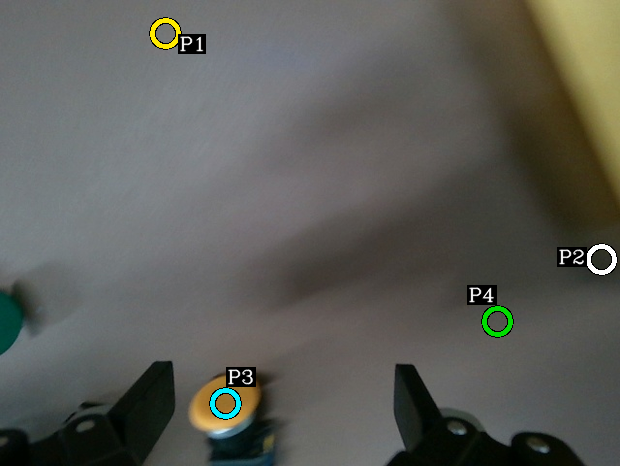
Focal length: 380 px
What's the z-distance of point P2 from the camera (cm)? 20.0
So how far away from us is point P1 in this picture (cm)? 18.0
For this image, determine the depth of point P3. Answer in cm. 22.6
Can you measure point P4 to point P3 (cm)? 16.9
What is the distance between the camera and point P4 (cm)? 21.7
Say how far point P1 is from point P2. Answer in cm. 25.3
